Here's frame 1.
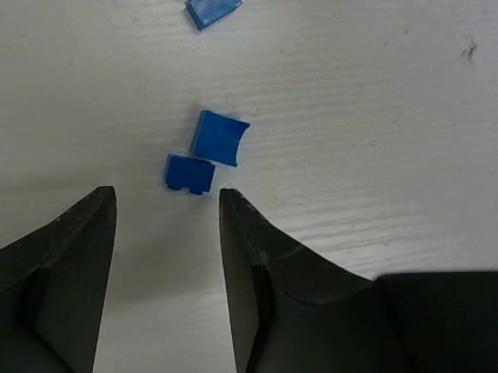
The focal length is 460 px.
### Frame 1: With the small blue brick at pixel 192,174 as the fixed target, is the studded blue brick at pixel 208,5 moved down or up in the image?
down

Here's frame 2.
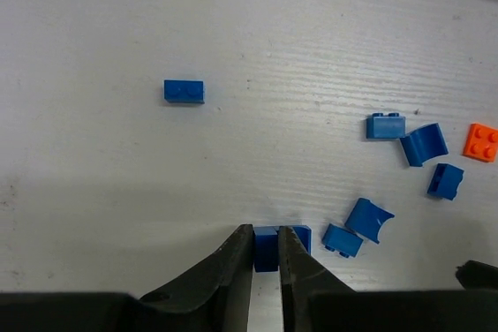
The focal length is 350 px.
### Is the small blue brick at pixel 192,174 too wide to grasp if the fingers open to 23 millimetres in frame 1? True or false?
false

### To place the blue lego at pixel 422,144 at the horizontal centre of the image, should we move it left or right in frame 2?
left

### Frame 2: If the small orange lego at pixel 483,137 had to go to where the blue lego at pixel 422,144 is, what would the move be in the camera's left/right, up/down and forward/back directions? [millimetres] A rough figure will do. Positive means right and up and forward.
[-34, -4, -8]

